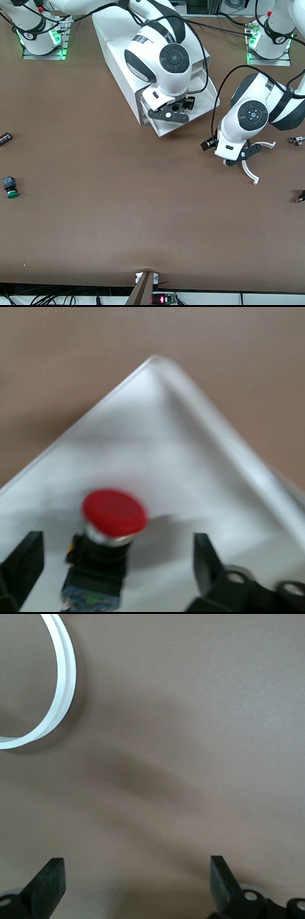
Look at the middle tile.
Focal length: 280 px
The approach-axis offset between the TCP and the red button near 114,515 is 4.0 cm.
